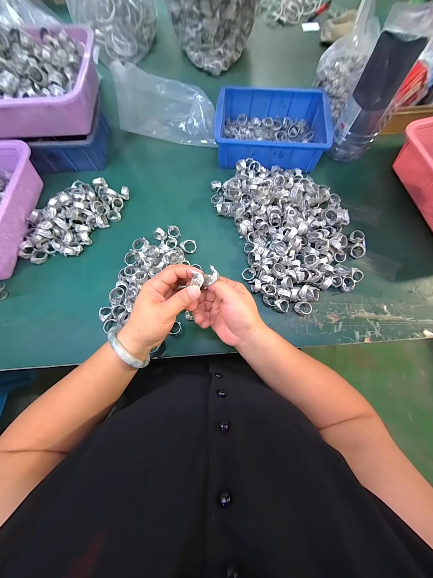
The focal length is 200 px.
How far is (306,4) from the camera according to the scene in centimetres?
64.3

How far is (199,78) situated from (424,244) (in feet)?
2.40

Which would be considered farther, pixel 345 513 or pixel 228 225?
pixel 228 225

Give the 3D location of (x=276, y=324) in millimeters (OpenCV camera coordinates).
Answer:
(111, 65, 365)

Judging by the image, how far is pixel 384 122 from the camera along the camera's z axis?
41.2 cm

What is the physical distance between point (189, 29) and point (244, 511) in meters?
0.94

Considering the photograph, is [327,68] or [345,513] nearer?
[345,513]

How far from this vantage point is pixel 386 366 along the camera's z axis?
1.00 meters

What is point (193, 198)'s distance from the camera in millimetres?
455

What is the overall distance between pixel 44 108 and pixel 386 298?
712 millimetres

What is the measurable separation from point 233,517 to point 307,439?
0.09 meters

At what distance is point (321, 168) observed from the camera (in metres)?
0.47

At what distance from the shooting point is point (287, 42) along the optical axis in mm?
617

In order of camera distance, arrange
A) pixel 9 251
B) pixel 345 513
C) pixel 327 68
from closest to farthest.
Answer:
pixel 345 513 → pixel 9 251 → pixel 327 68

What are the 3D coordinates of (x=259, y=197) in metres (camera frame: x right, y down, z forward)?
(0.085, -0.179, 0.389)

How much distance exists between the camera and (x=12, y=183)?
0.37 metres

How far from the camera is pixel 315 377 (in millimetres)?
271

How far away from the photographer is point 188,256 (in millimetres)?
401

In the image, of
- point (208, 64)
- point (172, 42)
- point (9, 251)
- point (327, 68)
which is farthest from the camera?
point (172, 42)

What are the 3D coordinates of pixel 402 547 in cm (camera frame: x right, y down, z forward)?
(12.6, 17.5, 13.4)

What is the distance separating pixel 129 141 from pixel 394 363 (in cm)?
144.2

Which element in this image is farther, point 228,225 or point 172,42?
point 172,42

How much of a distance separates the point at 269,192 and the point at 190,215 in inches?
6.81
